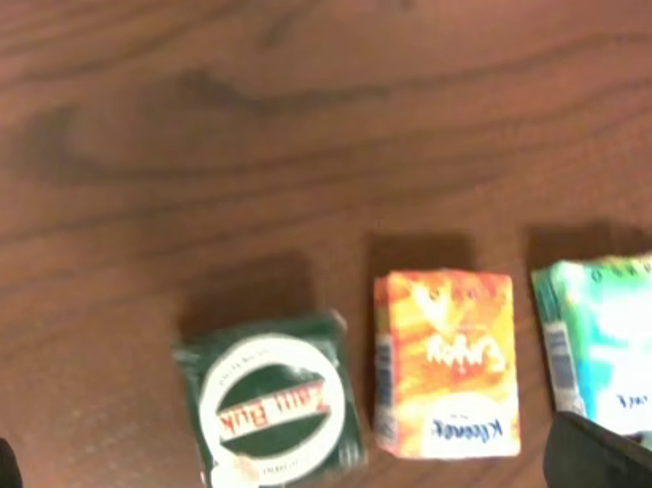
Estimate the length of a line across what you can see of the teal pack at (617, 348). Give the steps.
Physical size ≈ 7.7 cm
Endpoints: (600, 260), (634, 433)
Size in the image = √((634 − 600)² + (433 − 260)²) = 176 px
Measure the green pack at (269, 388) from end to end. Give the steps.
Physical size ≈ 6.4 cm
Endpoints: (254, 323), (292, 484)
Size in the image = √((292 − 254)² + (484 − 323)²) = 165 px
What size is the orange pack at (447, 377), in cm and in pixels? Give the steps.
Physical size ≈ 7.8 cm
Endpoints: (447, 271), (447, 458)
Size in the image = 458 − 271 = 187 px
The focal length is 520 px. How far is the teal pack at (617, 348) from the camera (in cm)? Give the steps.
Distance = focal length × physical size / size in the image = 520 × 7.7 / 176 = 22.8 cm
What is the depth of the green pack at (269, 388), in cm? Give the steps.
Distance = focal length × physical size / size in the image = 520 × 6.4 / 165 = 20.2 cm
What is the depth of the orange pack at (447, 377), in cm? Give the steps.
Distance = focal length × physical size / size in the image = 520 × 7.8 / 187 = 21.7 cm
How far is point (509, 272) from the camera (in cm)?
25.5
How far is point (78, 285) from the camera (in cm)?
22.3
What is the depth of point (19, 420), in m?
0.21
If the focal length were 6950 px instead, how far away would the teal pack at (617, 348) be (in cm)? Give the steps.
Distance = focal length × physical size / size in the image = 6950 × 7.7 / 176 = 304.1 cm
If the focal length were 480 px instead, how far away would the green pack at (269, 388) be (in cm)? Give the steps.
Distance = focal length × physical size / size in the image = 480 × 6.4 / 165 = 18.6 cm
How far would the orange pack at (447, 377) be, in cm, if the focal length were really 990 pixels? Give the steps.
Distance = focal length × physical size / size in the image = 990 × 7.8 / 187 = 41.3 cm
